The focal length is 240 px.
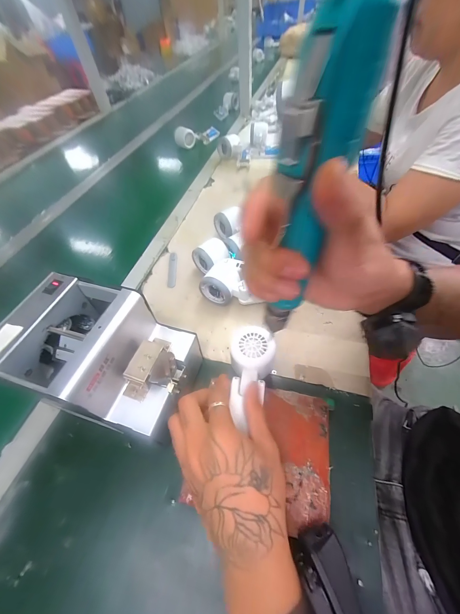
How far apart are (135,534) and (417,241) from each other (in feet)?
2.460

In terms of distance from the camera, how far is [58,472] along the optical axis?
0.291 metres

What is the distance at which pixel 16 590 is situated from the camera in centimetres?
23.6

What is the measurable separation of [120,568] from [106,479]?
0.265ft

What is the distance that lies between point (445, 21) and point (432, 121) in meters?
0.131

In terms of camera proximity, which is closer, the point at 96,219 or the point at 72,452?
the point at 72,452

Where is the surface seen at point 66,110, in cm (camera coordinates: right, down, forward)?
(-68.7, -82.5, 102.9)

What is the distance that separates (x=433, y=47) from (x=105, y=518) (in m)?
0.836

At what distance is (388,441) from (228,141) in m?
0.791

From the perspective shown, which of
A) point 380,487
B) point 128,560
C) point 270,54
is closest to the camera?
point 128,560

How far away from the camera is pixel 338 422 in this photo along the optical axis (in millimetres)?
312

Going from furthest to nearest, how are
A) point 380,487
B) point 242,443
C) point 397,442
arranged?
point 397,442
point 380,487
point 242,443

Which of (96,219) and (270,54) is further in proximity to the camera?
(270,54)

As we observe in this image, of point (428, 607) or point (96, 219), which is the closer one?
point (428, 607)

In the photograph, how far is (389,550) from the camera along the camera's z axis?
0.324 m

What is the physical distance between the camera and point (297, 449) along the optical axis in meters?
0.263

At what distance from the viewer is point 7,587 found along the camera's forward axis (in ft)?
0.776

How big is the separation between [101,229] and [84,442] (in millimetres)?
1346

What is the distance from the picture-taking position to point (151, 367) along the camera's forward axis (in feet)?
0.865

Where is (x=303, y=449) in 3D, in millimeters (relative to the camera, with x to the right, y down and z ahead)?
(79, 153, 262)

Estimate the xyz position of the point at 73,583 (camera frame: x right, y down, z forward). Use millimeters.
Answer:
(-153, 270, 239)

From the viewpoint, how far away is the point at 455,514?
0.280 m

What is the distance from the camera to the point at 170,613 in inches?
8.74
